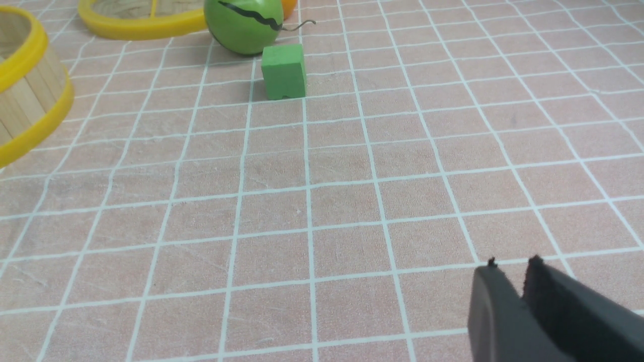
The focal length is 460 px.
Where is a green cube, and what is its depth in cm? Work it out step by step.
Location: (284, 71)
Endpoints: (280, 45), (286, 98)
Size in the image = √((286 - 280)² + (98 - 45)²) = 53 px
Real size ≈ 4.7 cm
Depth = focal length × real size / size in the image = 460 × 4.7 / 53 = 40.8 cm
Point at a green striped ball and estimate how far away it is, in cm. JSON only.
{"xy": [244, 25], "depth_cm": 44.0}
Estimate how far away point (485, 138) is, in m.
0.35
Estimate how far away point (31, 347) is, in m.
0.25
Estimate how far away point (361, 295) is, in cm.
25.5
